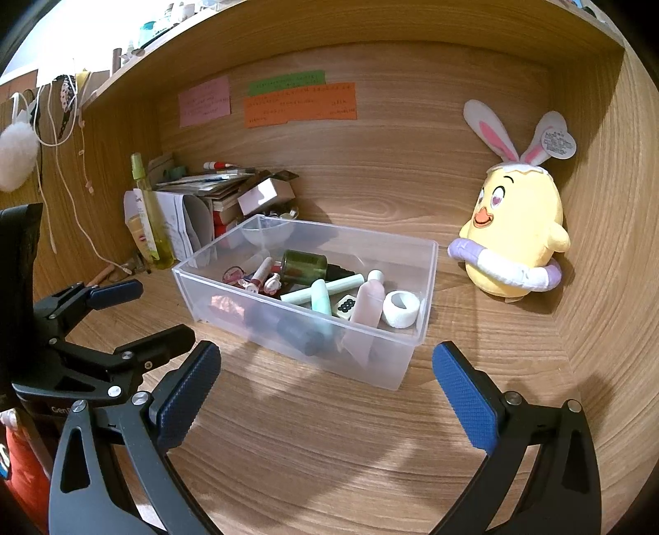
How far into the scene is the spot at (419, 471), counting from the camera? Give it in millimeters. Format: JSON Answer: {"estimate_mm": 134}
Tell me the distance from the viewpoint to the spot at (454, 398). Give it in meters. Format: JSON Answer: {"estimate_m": 0.084}
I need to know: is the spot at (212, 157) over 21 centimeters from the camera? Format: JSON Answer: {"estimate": true}
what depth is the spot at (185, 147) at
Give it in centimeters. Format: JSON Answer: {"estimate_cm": 45.5}
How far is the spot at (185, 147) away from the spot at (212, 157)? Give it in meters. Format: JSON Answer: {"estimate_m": 0.089}
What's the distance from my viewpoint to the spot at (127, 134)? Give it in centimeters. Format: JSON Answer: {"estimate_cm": 36.6}
